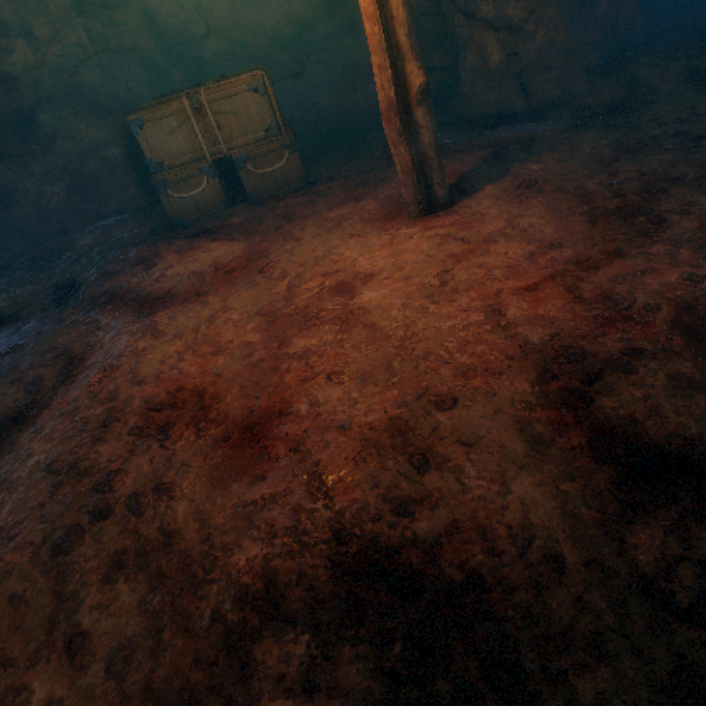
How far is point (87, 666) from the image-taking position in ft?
8.48

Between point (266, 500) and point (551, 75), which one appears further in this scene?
point (551, 75)

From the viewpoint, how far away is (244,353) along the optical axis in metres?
4.61

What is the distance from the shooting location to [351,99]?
1061 centimetres

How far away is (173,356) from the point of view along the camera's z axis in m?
4.75

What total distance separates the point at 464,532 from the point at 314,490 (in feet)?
2.89

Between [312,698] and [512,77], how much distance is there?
8.82 meters

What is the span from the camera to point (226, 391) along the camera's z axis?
13.7ft

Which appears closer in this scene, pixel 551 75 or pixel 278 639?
pixel 278 639

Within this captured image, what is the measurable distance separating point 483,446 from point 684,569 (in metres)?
1.09

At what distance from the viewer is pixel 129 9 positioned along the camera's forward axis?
9.87 m

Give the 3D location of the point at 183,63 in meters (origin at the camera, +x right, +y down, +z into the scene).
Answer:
(-3.62, -6.22, 11.26)

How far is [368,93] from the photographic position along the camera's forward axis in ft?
34.5

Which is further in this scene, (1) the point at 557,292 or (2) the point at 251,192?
(2) the point at 251,192

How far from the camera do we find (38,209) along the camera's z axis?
33.1 ft

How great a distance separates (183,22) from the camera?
10.4m

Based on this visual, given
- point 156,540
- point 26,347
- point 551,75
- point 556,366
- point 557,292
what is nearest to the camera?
point 156,540

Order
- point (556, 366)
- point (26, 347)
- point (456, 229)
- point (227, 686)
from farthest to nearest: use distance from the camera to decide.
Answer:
point (26, 347) > point (456, 229) > point (556, 366) > point (227, 686)

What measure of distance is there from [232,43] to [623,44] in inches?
295

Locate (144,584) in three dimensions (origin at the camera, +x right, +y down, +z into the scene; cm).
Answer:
(-109, 120, 291)

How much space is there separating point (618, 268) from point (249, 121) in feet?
18.9

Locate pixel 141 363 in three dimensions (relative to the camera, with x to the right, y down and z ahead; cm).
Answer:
(-184, 8, 473)

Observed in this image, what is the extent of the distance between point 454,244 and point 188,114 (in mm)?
4814
